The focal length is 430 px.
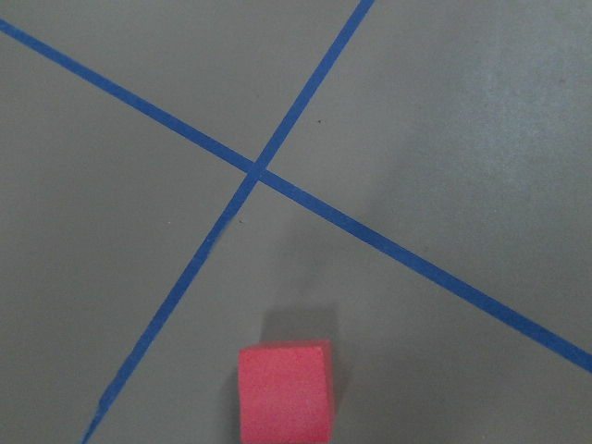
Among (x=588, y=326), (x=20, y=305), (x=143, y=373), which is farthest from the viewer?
(x=20, y=305)

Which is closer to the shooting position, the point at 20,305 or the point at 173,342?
the point at 173,342

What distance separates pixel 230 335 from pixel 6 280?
0.190 m

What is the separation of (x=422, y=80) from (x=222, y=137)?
0.158m

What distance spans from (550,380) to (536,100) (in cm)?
19.0

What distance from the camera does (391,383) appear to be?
281 millimetres

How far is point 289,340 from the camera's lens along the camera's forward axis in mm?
297

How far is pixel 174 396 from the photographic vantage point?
301 mm

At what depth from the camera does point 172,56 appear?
356mm

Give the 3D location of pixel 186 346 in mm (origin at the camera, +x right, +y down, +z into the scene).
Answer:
(-79, 91, 307)

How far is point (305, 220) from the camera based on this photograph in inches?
12.27

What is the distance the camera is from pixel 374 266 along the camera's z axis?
0.977 feet

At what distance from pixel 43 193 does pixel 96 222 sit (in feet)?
0.183

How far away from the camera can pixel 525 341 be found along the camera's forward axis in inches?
10.80

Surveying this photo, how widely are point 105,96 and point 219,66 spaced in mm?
100

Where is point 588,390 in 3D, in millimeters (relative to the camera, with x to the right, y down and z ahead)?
(182, 106, 264)

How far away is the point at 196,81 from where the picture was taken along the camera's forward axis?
0.348 meters

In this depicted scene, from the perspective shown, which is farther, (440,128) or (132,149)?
(132,149)

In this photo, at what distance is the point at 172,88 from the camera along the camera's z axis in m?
0.350

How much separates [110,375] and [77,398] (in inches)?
1.18

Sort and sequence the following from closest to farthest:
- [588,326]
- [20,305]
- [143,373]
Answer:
[588,326]
[143,373]
[20,305]

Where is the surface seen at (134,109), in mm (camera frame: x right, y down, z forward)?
(-133, -91, 351)
